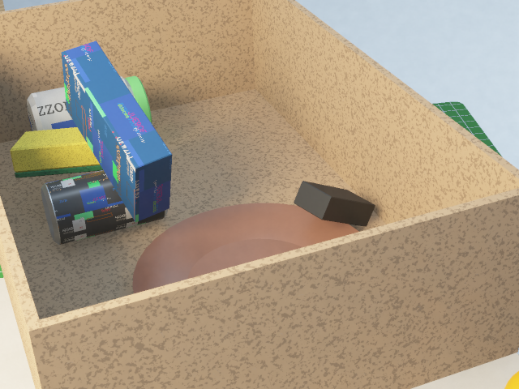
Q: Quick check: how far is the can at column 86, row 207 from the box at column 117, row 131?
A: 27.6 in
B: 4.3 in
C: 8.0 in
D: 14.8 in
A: B: 4.3 in
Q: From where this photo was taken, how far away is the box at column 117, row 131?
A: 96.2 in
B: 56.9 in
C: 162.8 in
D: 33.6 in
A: D: 33.6 in
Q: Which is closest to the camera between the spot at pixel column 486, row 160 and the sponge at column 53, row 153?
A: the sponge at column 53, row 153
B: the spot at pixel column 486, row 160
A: B: the spot at pixel column 486, row 160
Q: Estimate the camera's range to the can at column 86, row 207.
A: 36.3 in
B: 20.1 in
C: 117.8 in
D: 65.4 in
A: A: 36.3 in
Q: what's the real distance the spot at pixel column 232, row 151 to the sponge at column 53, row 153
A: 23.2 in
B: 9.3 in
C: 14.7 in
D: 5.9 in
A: B: 9.3 in
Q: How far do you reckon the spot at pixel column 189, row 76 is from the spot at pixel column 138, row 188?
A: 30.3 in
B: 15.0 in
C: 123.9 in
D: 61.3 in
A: B: 15.0 in
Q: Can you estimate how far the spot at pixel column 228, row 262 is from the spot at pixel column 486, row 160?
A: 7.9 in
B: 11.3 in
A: B: 11.3 in
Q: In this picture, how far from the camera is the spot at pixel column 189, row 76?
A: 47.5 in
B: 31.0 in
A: A: 47.5 in
